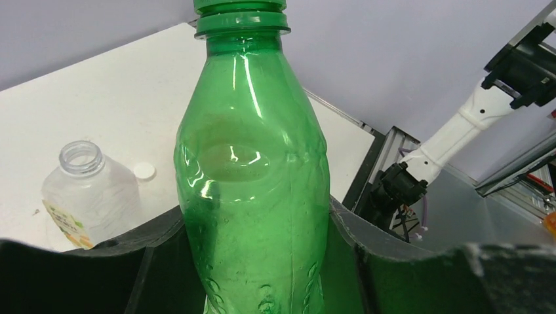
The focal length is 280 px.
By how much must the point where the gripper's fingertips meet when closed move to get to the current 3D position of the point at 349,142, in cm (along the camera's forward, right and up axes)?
(61.8, 20.3, 6.6)

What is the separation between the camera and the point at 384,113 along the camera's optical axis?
83.9cm

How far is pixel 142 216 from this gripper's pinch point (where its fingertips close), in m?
0.42

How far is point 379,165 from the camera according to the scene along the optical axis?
0.74 m

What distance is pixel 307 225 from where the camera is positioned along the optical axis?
3.62 inches

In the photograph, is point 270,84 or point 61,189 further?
point 61,189

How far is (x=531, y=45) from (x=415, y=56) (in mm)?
352

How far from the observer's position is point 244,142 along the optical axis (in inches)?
3.32

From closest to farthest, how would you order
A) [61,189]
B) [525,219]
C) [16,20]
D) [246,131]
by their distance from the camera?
[246,131] → [61,189] → [16,20] → [525,219]

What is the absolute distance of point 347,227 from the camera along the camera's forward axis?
0.311 feet

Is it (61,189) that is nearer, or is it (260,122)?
(260,122)

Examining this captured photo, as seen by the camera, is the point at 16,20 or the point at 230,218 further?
the point at 16,20

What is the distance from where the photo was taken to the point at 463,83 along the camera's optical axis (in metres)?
0.69

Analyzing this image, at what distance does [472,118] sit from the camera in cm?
43.2

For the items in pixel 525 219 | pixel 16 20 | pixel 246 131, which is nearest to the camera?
pixel 246 131

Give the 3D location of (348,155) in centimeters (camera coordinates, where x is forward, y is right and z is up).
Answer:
(73.5, 18.7, 1.4)

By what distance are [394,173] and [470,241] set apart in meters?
0.32

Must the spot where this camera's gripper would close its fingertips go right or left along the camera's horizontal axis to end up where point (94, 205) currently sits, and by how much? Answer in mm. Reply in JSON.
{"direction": "left", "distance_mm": 194}

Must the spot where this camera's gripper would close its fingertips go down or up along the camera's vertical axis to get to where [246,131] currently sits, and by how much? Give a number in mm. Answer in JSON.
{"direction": "up", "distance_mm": 26}

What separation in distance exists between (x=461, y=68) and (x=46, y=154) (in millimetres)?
899

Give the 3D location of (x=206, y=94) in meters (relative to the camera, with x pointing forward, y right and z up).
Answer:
(0.086, -0.021, 0.020)

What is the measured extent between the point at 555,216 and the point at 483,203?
7.68 inches

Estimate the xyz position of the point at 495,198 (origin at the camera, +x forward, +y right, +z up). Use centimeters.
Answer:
(79.6, 62.2, -10.8)

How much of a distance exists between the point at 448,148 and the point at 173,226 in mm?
497

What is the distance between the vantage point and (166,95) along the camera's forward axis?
0.68m

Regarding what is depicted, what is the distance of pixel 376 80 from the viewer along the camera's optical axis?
79.2cm
